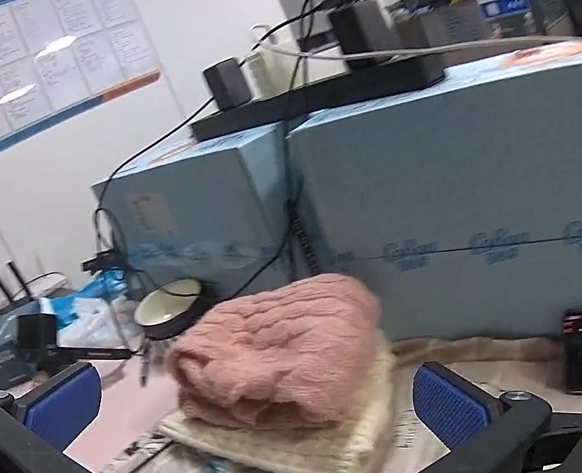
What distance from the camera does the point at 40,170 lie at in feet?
6.65

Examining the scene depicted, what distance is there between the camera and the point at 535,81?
1.062 ft

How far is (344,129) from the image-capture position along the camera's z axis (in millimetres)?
423

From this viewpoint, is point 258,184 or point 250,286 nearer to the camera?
point 258,184

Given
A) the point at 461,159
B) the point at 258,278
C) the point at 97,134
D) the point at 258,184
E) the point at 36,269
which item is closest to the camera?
the point at 461,159

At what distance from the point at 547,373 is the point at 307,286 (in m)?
0.25

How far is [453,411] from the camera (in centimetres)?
10.3

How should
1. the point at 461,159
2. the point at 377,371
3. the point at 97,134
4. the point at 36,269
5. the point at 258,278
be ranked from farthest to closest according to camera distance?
1. the point at 97,134
2. the point at 36,269
3. the point at 258,278
4. the point at 377,371
5. the point at 461,159

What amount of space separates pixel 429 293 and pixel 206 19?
2.73 m

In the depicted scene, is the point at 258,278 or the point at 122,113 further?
the point at 122,113

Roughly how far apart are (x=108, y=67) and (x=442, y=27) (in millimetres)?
1788

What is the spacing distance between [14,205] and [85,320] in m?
1.39

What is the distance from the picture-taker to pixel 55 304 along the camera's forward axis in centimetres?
98.9

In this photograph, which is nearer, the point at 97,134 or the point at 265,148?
the point at 265,148

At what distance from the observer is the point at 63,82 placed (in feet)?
6.91

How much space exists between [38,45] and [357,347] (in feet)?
7.50

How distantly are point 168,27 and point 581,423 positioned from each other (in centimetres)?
285.3

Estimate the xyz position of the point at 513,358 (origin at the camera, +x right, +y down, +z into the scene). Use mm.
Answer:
(217, 116, 426)

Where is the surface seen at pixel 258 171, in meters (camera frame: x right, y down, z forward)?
(-0.035, -0.071, 0.529)

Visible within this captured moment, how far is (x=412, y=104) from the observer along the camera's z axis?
1.251ft

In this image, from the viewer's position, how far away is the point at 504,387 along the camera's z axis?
406mm

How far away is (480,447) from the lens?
0.07 meters

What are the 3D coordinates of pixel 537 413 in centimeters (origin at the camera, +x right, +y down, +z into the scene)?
(4.7, 3.3, 7.9)
